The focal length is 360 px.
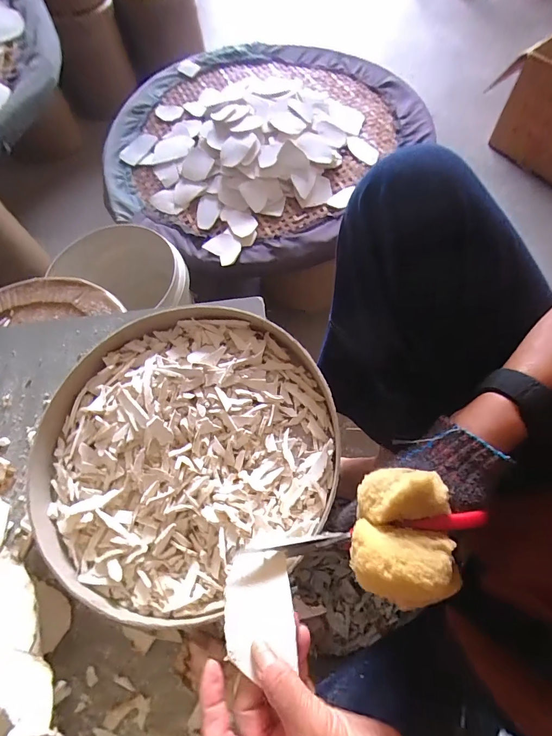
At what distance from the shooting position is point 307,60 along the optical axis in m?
0.947

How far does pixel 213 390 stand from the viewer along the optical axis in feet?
1.287

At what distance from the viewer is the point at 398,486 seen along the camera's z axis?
23.4cm

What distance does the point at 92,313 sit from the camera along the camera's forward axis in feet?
1.602

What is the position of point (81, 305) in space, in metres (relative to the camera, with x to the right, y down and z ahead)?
(-0.268, -0.086, 0.499)

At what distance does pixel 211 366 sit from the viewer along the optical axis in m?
0.398

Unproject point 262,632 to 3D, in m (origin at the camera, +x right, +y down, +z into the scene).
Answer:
(-0.009, 0.183, 0.250)

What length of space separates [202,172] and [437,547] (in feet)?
3.084

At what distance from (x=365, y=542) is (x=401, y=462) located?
0.079 metres

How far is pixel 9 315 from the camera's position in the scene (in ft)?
1.652

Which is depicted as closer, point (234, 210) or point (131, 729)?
point (131, 729)

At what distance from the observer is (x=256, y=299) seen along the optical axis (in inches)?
18.40

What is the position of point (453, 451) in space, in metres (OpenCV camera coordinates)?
(0.128, 0.060, 0.260)

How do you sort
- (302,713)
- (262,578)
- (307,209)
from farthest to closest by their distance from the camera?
1. (307,209)
2. (262,578)
3. (302,713)

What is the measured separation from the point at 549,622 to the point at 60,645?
1.313ft

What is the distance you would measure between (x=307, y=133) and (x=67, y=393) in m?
0.757

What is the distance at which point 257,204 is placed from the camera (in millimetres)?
834

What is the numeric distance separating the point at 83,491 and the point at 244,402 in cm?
18.3

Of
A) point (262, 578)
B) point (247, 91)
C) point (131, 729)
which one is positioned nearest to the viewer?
point (262, 578)

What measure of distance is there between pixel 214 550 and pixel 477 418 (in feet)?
0.823

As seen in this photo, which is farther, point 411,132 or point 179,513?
point 411,132

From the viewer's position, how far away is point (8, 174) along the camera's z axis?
1222 millimetres
